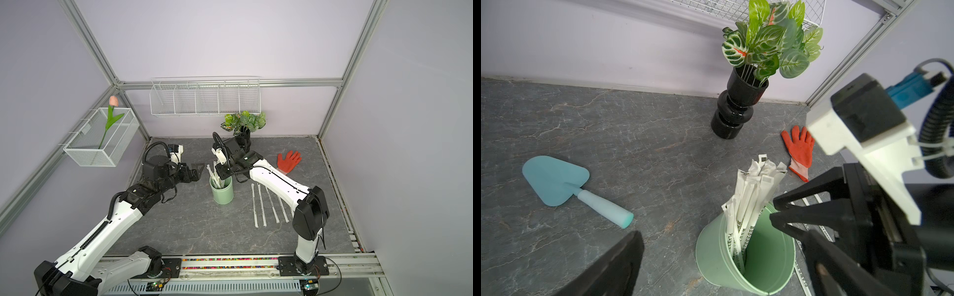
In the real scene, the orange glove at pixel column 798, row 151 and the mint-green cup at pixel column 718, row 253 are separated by 459 mm, point to point.
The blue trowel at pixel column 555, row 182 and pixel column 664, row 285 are 256 mm apart.
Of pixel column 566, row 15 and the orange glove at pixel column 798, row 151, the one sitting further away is the orange glove at pixel column 798, row 151.
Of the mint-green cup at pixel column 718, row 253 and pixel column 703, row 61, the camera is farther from pixel column 703, row 61.
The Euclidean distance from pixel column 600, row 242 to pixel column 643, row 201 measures 87 mm.
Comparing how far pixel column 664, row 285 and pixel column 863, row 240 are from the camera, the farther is pixel column 664, row 285.
